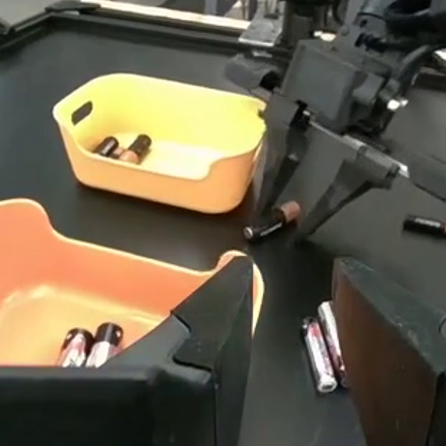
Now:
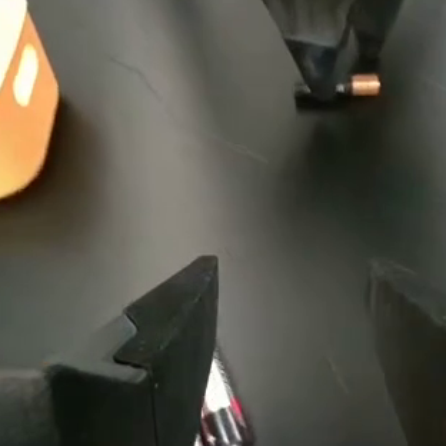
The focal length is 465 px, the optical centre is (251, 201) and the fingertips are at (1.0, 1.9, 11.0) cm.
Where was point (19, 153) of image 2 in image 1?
[238, 189]
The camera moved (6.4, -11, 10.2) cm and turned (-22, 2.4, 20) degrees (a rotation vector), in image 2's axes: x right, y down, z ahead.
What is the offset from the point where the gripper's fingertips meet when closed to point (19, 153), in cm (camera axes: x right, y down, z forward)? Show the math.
Match in image 1: (238, 189)
Lens distortion: small
Corrected for the turn = (238, 189) rotated by (22, -2.4, -20) degrees = (180, 12)
Disparity in x = 180 − 19 = 161 px
Pixels from centre = 180 − 251 = -71 px
Depth = (focal length × move right − pixels from centre × move ahead) / disparity = (465 × 6.4 − (-71) × 10.2) / 161 = (2976 − (-724.2)) / 161 = 3700.2 / 161 = 23.0 cm
Right of the camera = (x − centre x) × depth / focal length = (19 − 251) × 23.0 / 465 = -11.5 cm
Down from the camera = (y − centre y) × depth / focal length = (153 − 201) × 23.0 / 465 = -2.4 cm
From the fingertips = (right, down, depth) − fingertips = (-11.5, -2.4, 23.0) − (1.0, 1.9, 11.0) = (-12.5, -4.3, 12.0) cm
Is that point where the fingertips would close? no
